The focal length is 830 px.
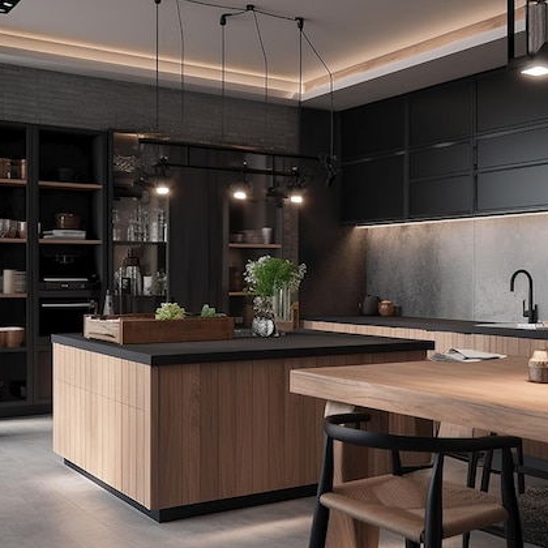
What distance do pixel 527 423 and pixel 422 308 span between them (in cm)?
567

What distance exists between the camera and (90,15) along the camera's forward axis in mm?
6344

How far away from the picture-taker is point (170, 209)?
25.2 feet

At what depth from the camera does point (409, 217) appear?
24.3 ft

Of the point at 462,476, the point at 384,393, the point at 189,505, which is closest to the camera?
the point at 384,393

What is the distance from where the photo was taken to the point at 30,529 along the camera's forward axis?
4.02 meters

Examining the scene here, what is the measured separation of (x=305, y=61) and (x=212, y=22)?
51.9 inches

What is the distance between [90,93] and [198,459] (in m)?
4.29

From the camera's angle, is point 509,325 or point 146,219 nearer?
point 509,325

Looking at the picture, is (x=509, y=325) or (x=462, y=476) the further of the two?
(x=509, y=325)

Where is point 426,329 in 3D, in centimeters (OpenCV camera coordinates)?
(118, 43, 640)

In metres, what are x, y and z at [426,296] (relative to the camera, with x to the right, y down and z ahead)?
(1.42, 0.21, 7.75)

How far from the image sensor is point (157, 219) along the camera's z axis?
7.72 metres

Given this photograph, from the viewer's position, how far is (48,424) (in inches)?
268

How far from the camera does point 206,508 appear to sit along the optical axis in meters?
4.26

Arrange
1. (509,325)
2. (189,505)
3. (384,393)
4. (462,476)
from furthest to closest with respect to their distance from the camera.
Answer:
1. (509,325)
2. (462,476)
3. (189,505)
4. (384,393)

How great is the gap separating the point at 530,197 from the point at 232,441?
3196 mm

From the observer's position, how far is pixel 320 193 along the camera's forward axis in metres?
8.23

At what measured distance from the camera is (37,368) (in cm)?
717

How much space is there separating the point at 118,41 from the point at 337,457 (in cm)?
497

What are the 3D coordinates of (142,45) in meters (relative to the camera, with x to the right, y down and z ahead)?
(-1.08, -1.90, 7.13)

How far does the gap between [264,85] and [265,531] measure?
5174 mm

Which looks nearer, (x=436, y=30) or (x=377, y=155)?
(x=436, y=30)
